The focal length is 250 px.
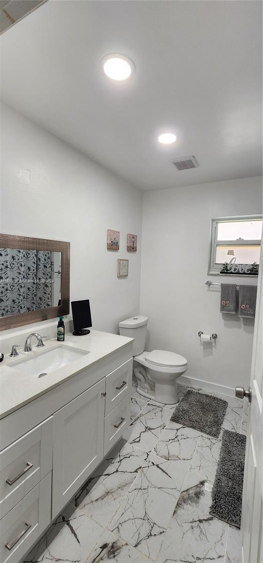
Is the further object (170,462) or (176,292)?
(176,292)

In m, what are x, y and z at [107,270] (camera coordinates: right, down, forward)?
(-0.25, -0.11, 2.49)

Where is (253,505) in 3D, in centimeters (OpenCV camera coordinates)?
(38, 69, 75)

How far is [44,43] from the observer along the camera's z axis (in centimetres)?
105

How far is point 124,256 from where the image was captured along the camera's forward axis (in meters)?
2.79

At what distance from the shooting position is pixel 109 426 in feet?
5.49

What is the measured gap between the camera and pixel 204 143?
1.83m

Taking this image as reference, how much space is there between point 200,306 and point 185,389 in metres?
0.98

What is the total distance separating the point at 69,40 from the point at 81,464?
2.09m

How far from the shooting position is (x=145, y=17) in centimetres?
92

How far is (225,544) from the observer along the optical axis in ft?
4.15

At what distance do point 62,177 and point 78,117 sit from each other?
1.45 feet

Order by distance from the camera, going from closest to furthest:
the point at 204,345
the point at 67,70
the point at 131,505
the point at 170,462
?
the point at 67,70 → the point at 131,505 → the point at 170,462 → the point at 204,345

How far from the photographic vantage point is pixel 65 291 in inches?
77.7

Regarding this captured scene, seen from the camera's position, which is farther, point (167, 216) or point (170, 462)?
point (167, 216)

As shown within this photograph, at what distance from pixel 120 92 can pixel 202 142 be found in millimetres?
768

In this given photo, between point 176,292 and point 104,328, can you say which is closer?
point 104,328

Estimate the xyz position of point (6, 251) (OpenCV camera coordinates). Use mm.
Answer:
(-762, -184, 1491)

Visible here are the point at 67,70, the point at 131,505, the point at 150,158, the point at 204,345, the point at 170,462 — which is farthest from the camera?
the point at 204,345

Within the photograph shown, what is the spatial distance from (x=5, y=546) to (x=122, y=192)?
8.74ft

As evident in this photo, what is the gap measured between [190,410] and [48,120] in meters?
2.70

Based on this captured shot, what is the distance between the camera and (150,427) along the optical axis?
84.2 inches

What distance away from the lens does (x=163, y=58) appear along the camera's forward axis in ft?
3.62
